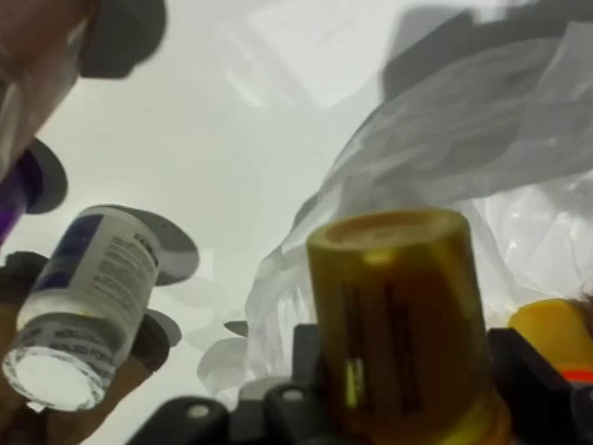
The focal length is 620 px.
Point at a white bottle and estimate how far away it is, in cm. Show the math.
Position in the image: (86, 305)
Endpoints: (39, 403), (132, 216)
Apparent size = √((132 - 39)² + (403 - 216)²) = 209 px
Real size ≈ 9.0 cm
Depth = focal length × real size / apparent size = 620 × 9.0 / 209 = 26.7 cm
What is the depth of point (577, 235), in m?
0.270
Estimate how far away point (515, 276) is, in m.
0.286
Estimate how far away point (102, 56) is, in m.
0.237
